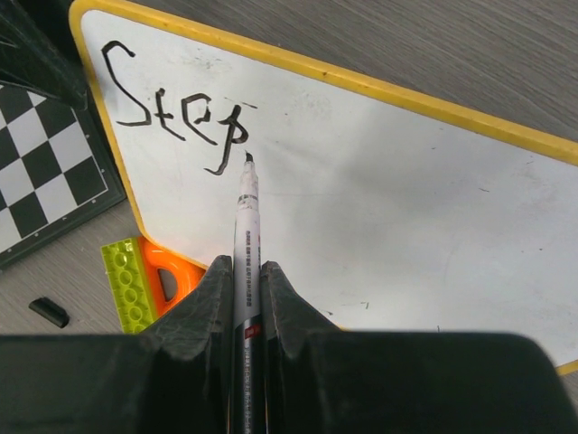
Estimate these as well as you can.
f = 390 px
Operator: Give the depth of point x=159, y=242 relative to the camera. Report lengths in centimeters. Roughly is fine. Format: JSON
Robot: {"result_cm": 32}
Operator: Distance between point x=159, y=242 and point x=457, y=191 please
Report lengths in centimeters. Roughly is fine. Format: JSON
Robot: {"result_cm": 23}
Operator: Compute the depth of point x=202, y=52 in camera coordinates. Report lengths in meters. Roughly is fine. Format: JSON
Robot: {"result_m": 0.16}
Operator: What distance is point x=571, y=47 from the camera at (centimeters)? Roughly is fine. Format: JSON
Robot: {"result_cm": 30}
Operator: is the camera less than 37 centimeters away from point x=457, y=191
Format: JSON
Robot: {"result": true}
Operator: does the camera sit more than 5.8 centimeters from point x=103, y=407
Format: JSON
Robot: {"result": false}
